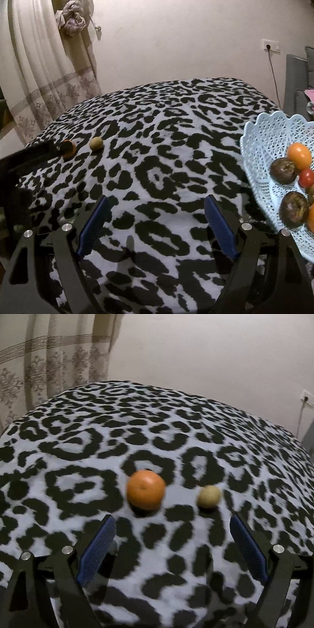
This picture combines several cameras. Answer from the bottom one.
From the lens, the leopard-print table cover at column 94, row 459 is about 19 cm away.
